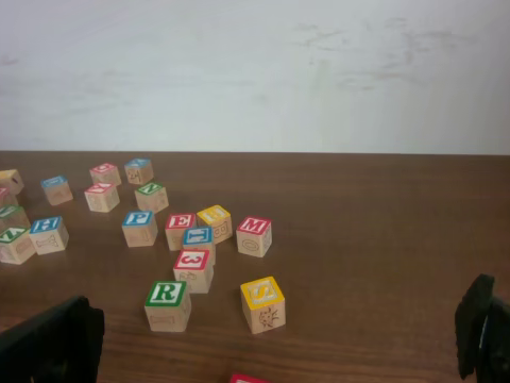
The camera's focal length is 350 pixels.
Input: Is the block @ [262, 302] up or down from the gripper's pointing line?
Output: down
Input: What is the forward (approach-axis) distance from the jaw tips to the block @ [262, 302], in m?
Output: 0.149 m
